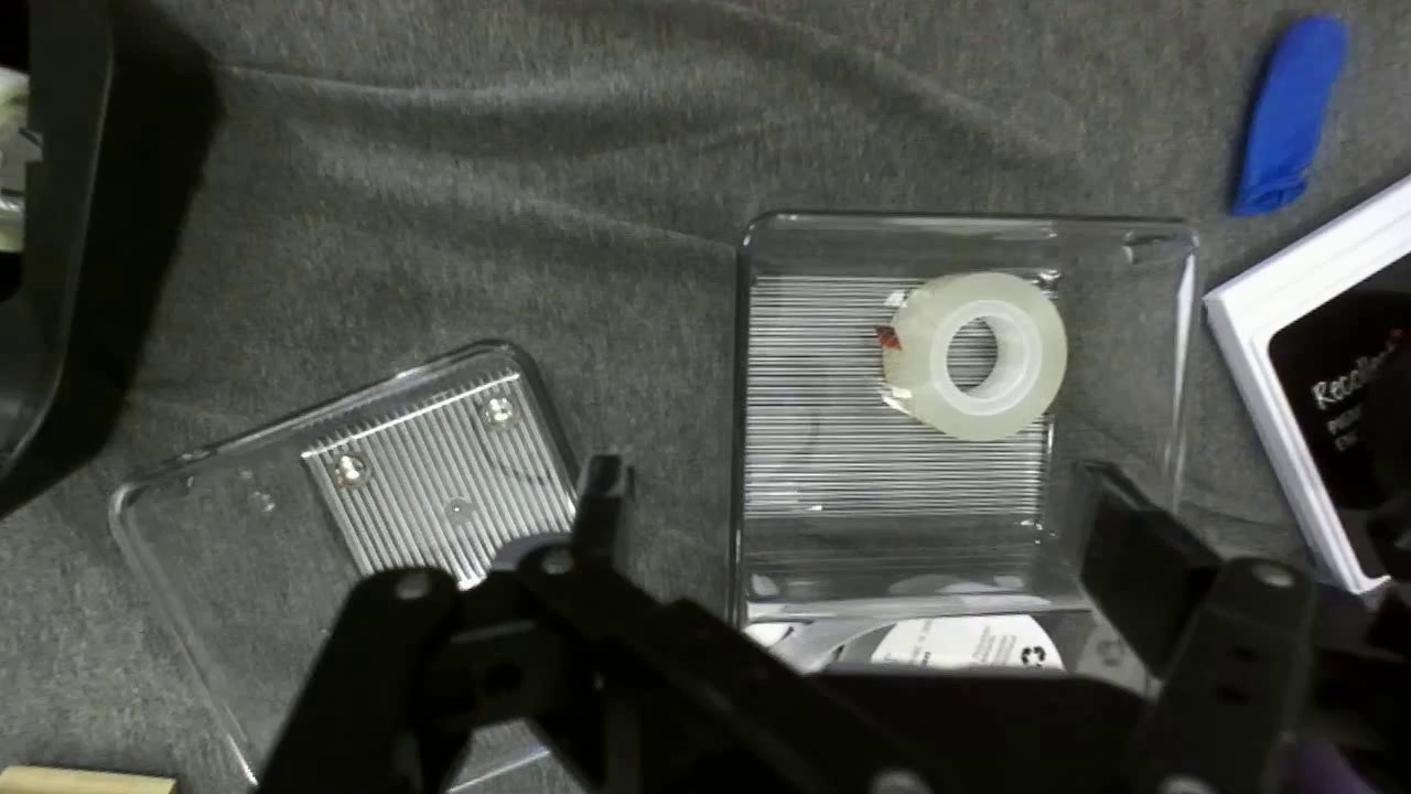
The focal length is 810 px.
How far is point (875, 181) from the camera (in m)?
0.274
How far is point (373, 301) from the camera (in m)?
0.262
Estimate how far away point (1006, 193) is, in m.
0.278
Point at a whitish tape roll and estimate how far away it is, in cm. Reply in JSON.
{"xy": [987, 411], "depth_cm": 26.5}
